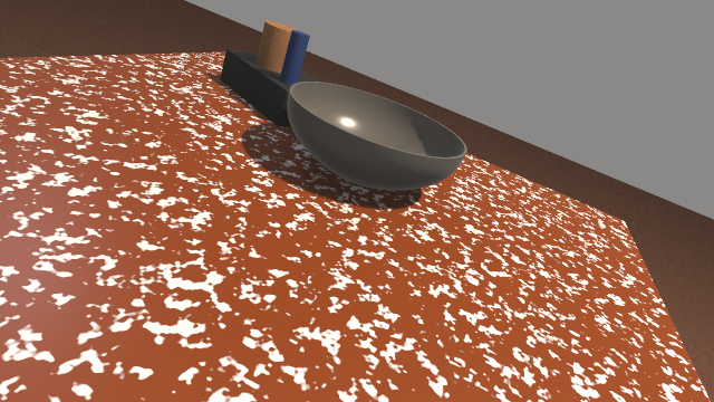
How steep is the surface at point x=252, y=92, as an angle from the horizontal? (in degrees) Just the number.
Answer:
90
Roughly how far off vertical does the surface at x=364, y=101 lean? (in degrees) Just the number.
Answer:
8
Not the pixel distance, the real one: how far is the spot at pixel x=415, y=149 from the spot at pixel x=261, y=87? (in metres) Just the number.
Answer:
0.15
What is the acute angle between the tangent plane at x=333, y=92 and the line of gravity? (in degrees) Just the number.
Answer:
6
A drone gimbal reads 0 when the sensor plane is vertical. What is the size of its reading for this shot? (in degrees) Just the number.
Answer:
24
